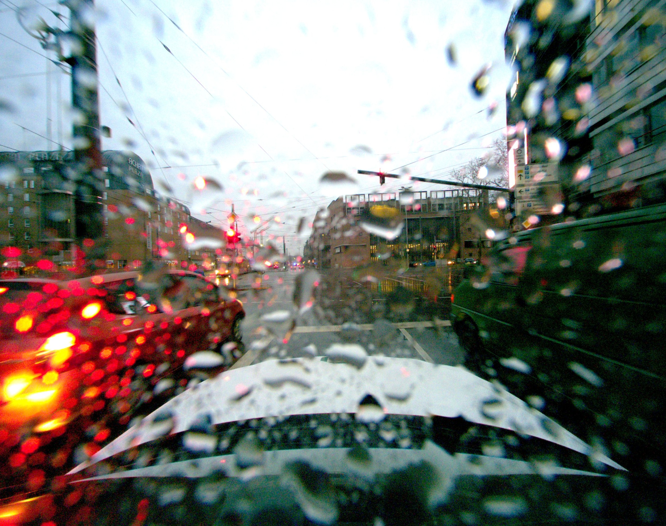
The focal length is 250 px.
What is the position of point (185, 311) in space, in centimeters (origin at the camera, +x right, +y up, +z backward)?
(-200, -65, -328)

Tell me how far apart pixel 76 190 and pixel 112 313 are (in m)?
4.43

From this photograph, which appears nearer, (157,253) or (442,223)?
(442,223)

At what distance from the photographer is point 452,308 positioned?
414cm

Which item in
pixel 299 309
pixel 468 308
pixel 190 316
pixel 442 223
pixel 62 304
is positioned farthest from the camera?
pixel 442 223

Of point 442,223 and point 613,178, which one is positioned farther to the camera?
point 442,223

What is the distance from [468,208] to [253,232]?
1287cm

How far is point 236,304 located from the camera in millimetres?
4704

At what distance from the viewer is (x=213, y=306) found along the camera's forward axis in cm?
398

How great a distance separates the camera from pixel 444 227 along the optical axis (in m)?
47.5

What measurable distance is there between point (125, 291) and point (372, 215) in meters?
68.0

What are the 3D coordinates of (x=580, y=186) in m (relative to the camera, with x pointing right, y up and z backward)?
(12.64, 3.85, -12.97)

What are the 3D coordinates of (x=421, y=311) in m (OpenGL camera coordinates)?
(2.45, -1.45, -7.29)

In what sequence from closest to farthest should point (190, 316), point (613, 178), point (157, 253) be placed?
point (190, 316)
point (613, 178)
point (157, 253)

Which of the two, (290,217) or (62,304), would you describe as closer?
(62,304)

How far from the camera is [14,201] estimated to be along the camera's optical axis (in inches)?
2109

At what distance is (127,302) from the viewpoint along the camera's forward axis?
254 centimetres

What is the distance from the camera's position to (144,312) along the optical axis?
268cm

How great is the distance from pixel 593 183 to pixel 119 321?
18649 millimetres

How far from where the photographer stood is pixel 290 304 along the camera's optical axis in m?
9.03

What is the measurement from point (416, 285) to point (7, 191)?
87.7 meters

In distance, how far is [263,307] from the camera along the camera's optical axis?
8.47 m

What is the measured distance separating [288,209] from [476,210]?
1141cm
